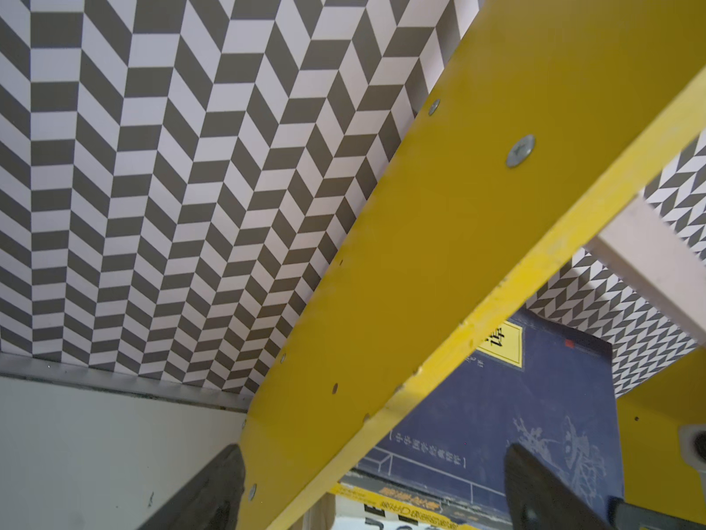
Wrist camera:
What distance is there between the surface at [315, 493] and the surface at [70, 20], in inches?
roughly 12.0 in
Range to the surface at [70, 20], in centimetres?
roughly 19.8 cm
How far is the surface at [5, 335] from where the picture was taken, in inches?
roughly 12.8 in
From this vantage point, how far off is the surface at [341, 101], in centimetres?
roughly 25.0 cm
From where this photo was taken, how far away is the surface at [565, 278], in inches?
roughly 16.8 in
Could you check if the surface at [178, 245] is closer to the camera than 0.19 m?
no
